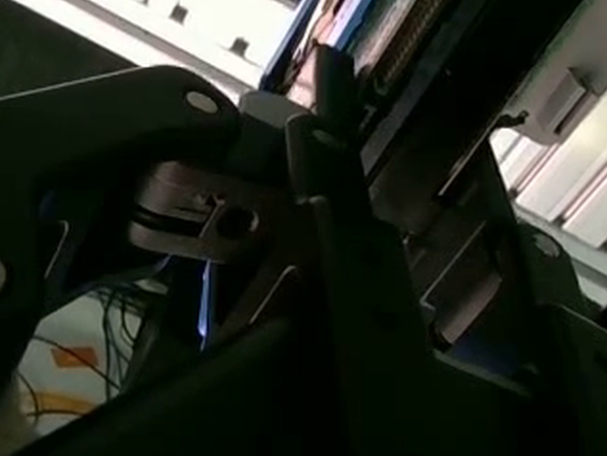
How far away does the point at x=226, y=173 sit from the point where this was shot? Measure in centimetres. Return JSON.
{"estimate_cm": 11.1}
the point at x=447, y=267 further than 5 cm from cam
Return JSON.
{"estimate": true}
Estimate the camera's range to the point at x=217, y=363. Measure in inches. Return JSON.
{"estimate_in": 3.1}
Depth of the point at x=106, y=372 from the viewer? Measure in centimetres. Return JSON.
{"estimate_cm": 157.7}
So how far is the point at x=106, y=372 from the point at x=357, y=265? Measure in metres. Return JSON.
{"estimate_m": 1.567}
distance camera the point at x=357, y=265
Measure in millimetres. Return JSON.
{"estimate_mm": 92}
